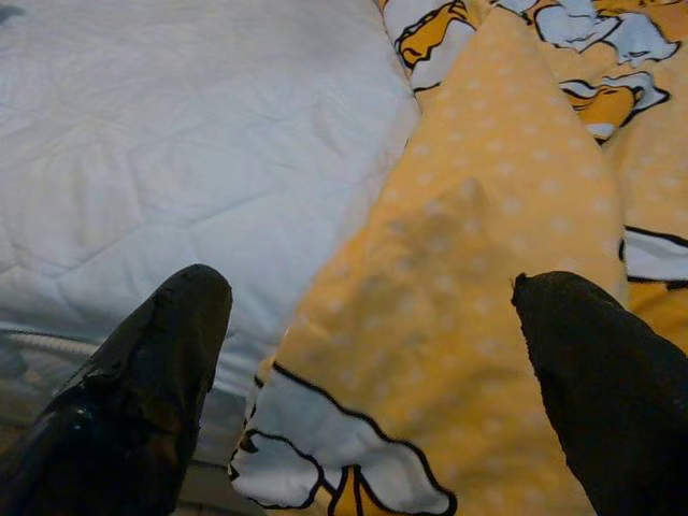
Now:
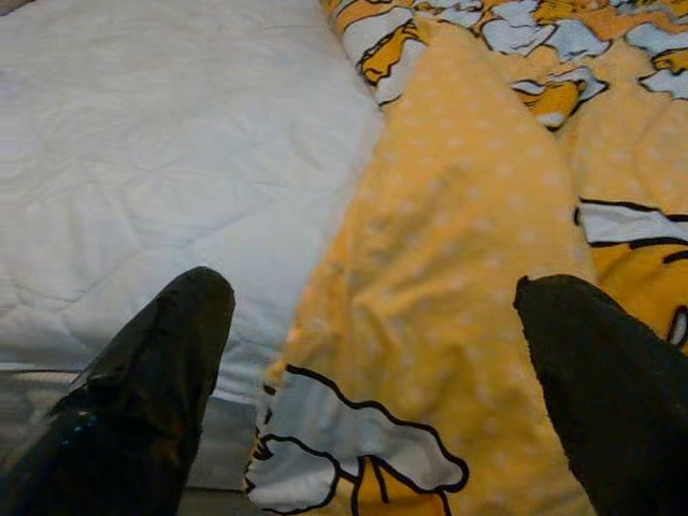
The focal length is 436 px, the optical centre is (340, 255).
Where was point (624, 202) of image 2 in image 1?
[668, 235]
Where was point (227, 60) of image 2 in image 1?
[258, 22]
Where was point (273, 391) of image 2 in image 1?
[261, 386]
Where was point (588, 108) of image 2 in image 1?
[642, 120]
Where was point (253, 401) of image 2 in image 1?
[244, 392]
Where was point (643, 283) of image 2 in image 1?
[678, 329]
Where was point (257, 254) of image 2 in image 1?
[264, 243]
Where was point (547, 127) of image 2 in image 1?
[596, 138]
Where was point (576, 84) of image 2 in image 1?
[633, 91]
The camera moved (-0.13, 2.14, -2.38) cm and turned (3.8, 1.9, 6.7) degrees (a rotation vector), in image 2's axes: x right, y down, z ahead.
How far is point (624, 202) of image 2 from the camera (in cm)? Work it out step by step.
Same point in image 1: (668, 235)
Lens distortion: small
Without the rotation = (668, 235) rotated by (-3.8, -1.9, -6.7) degrees = (642, 228)
Disparity in y = 228 - 202 = 26 px
Pixels from centre = 228 - 255 = -27 px
Depth = (focal length * move down - pixels from centre * move ahead) / disparity = (436 * 2.14 - (-27) * (-2.38)) / 26 = (933.04 - 64.26) / 26 = 868.78 / 26 = 33.4 cm
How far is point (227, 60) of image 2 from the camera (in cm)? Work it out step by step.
Same point in image 1: (258, 22)
Lens distortion: small
Without the rotation = (258, 22) rotated by (-3.8, -1.9, -6.7) degrees = (221, 68)
Disparity in y = 68 - 60 = 8 px, too small to triangulate
Estimated depth ≈ 63.1 cm
